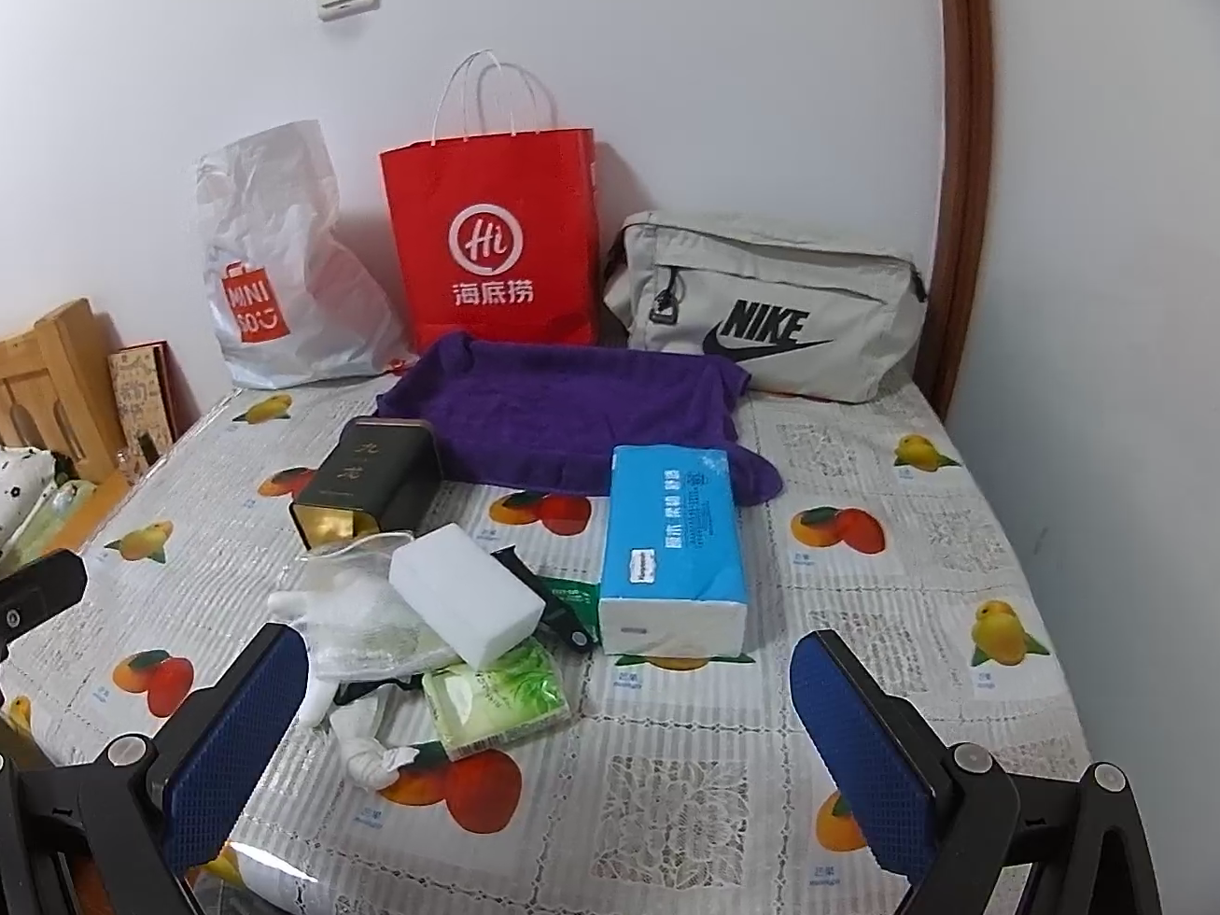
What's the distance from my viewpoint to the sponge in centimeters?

Roughly 31.8 centimetres

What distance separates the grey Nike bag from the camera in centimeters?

Roughly 55.1 centimetres

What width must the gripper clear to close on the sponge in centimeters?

Roughly 5.5 centimetres

